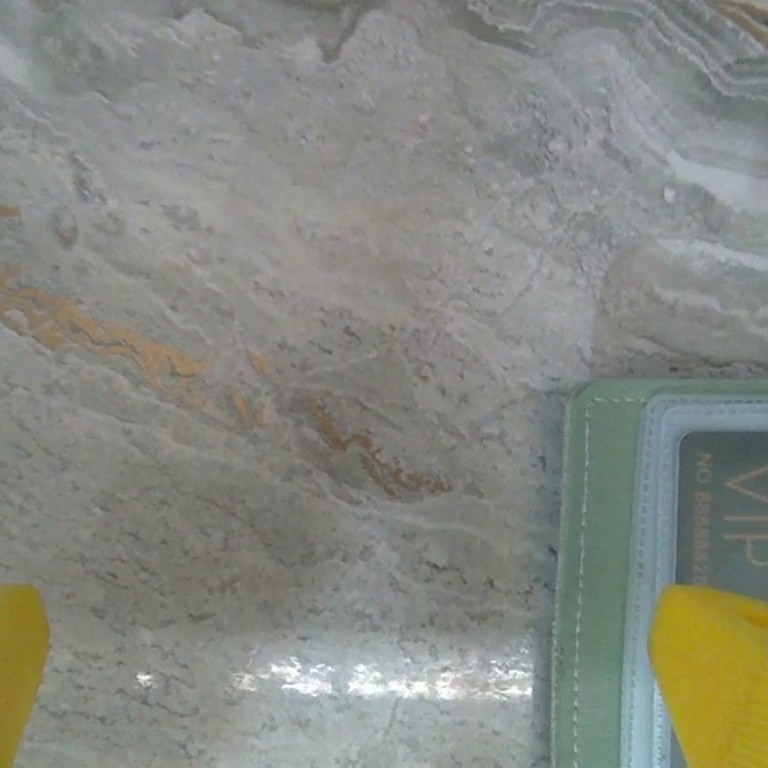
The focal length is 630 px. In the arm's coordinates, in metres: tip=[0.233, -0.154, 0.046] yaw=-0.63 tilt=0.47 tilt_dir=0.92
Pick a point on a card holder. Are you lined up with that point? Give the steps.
Card holder: pixel (604, 560)
Where the gripper would land: (345, 562)
Offset right in the picture ≈ 0.048 m
Offset up in the picture ≈ 0.003 m
Picture right, in the arm's axes = (cos(yaw), sin(yaw)) = (cos(-0.63), sin(-0.63)) = (0.808, -0.589)
Picture up, in the arm's axes = (-sin(yaw), cos(yaw)) = (0.589, 0.808)
Move = offset right × picture right + offset up × picture up = 0.048 × (0.808, -0.589) + 0.003 × (0.589, 0.808) = (0.041, -0.026) m
Target = tip + move = (0.233, -0.154) + (0.041, -0.026) = (0.274, -0.180) m
Length of the move = √(0.041² + (-0.026)²) = 0.049 m
Lined up (within 0.02 m)? 0.049 ≥ 0.02, so no
